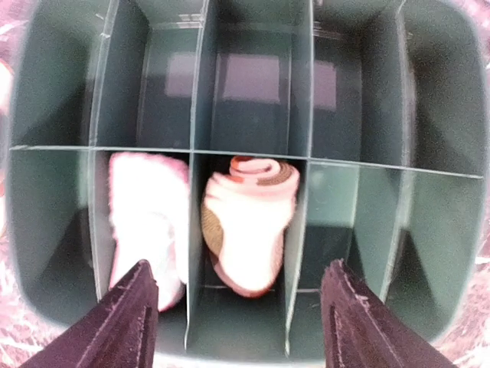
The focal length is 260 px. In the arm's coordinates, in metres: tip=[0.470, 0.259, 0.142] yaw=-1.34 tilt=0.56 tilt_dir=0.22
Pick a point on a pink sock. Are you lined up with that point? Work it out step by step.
Pink sock: pixel (148, 183)
Where the gripper would land: (240, 233)
Gap right in the picture ≈ -0.050 m
Gap up in the picture ≈ 0.028 m
Picture right, in the arm's axes = (cos(yaw), sin(yaw)) = (cos(-1.34), sin(-1.34)) = (0.229, -0.973)
Picture up, in the arm's axes = (-sin(yaw), cos(yaw)) = (0.973, 0.229)
Move = gap right × picture right + gap up × picture up = -0.050 × (0.229, -0.973) + 0.028 × (0.973, 0.229) = (0.016, 0.055) m
Goal = tip + move = (0.470, 0.259) + (0.016, 0.055) = (0.486, 0.314) m
Length of the move = √(0.016² + 0.055²) = 0.057 m
Lined up (within 0.02 m)? 0.057 ≥ 0.02, so no
